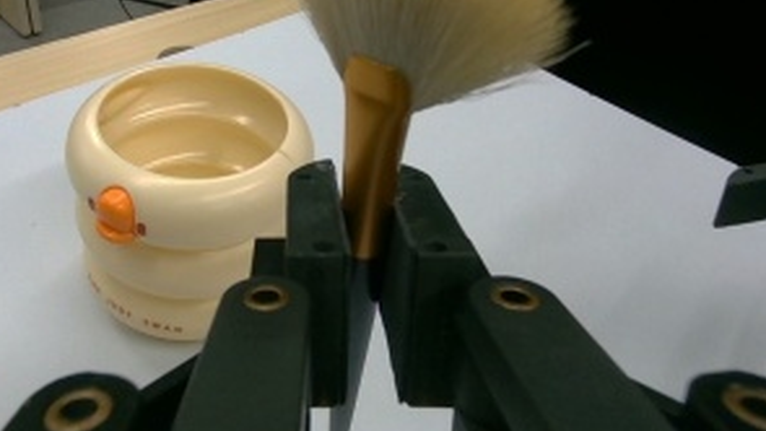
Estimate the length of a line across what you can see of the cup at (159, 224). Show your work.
Actual span ~ 12.3 cm
Edges: (123, 322), (220, 65)
Span in the image = sqrt((220 - 123)**2 + (322 - 65)**2) = 275 px
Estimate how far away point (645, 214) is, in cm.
38.0
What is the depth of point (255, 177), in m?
0.211
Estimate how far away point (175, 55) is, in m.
0.450
